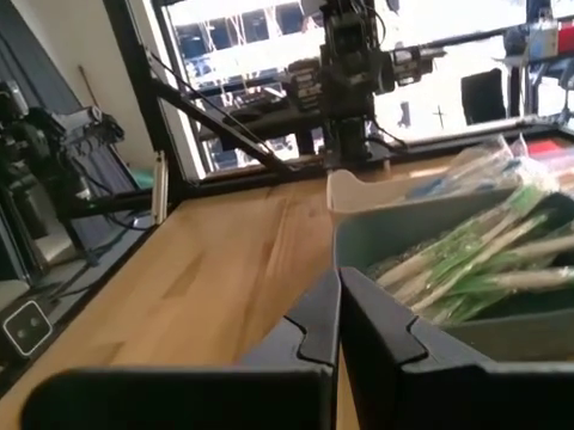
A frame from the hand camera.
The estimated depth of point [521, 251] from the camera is 29 cm.
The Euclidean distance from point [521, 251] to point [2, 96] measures 82 cm.
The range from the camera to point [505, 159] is 37 cm.
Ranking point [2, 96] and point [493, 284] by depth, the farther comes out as point [2, 96].
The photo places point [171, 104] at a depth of 74 cm.
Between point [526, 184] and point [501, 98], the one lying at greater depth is point [501, 98].
